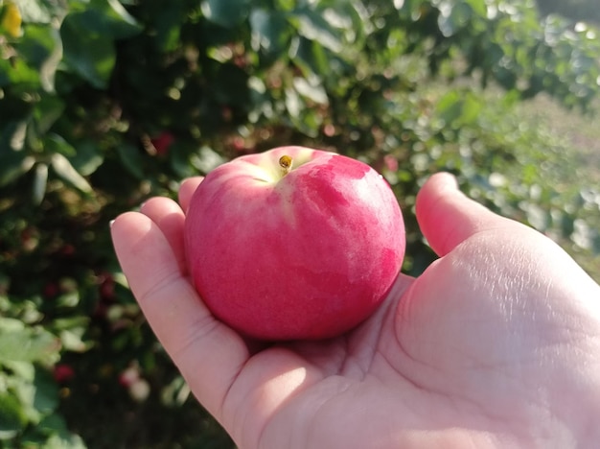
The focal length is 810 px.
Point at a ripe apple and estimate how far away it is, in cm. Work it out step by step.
Position in the image: (294, 243)
Opposite edges: (187, 247), (403, 239)
Size in pixels = √((403 − 187)² + (247 − 239)²) = 216 px
Real size ≈ 7.0 cm
Depth = focal length × real size / size in pixels = 810 × 7.0 / 216 = 26.2 cm
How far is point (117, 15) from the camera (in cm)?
28.0
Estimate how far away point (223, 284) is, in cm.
26.3
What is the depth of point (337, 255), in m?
0.259
